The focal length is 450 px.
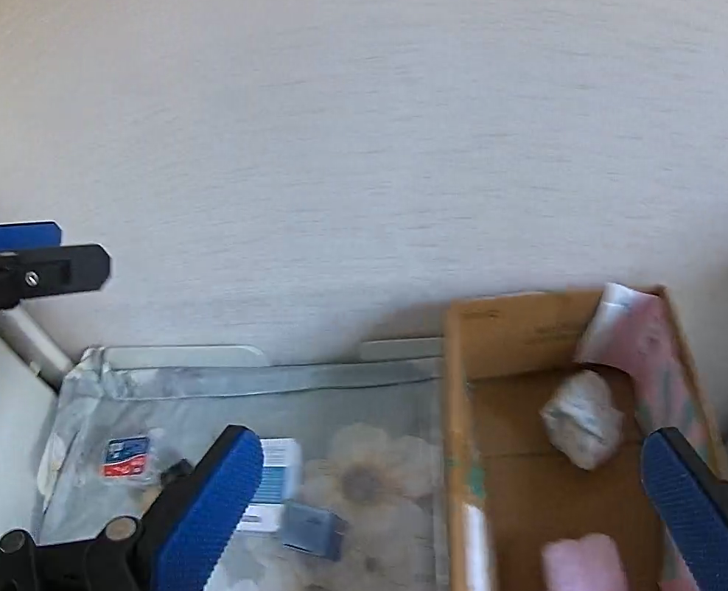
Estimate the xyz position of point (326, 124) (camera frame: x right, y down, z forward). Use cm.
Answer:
(-2.3, -9.0, 22.8)

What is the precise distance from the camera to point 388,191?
0.834ft

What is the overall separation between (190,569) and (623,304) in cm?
29.5

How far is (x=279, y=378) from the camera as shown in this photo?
0.41 m

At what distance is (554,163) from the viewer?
0.22m

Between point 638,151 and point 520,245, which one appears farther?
point 520,245

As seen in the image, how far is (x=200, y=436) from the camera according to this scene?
40.2cm

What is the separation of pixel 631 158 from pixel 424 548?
0.946 feet

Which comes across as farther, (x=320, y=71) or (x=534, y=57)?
(x=320, y=71)

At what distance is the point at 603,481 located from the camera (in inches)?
10.50

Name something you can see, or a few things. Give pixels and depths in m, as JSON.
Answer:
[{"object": "pink fluffy roll", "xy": [586, 588], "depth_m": 0.197}, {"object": "crumpled patterned cloth", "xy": [583, 418], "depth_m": 0.270}, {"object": "open box", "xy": [460, 487], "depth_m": 0.229}]

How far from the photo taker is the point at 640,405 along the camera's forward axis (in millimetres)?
274

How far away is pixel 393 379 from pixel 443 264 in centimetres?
12.6

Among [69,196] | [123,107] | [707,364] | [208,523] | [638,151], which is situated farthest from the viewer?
[707,364]

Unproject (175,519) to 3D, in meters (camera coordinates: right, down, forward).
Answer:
(-0.039, 0.043, 0.075)

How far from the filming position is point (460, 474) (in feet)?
0.78

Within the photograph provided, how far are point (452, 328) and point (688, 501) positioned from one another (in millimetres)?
225

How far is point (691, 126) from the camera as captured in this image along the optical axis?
182 mm
